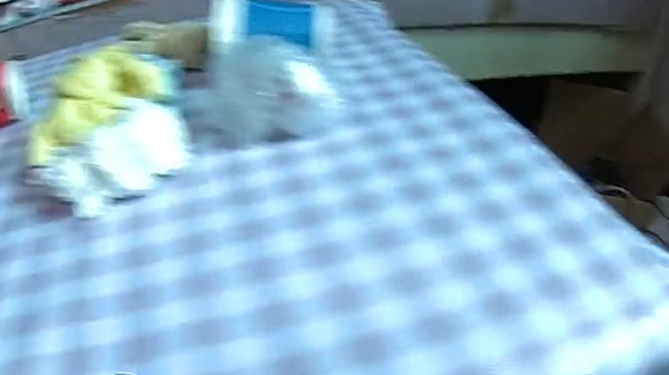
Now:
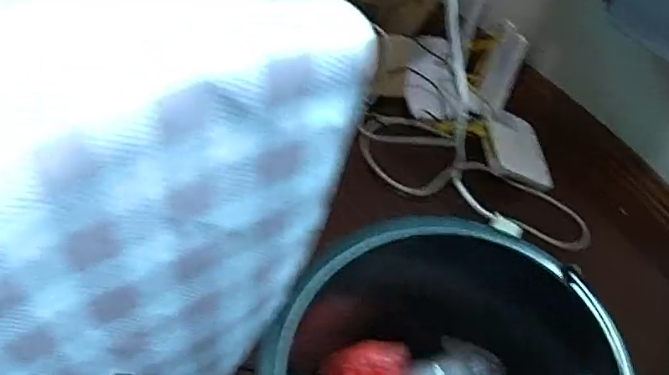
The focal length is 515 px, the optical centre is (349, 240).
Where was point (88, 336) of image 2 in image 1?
out of view
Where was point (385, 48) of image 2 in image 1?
[632, 211]
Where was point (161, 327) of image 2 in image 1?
out of view
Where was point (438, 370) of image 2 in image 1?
out of view
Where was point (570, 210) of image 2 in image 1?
out of view
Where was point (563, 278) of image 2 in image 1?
out of view
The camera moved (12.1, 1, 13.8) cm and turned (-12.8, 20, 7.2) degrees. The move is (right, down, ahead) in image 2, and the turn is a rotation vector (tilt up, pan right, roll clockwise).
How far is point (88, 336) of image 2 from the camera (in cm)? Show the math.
In image 1: out of view, so can't triangulate
Estimated depth ~ 14.5 cm
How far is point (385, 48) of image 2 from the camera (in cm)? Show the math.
In image 1: (632, 211)
Lens distortion: too large to triangulate
Estimated depth ~ 75.2 cm
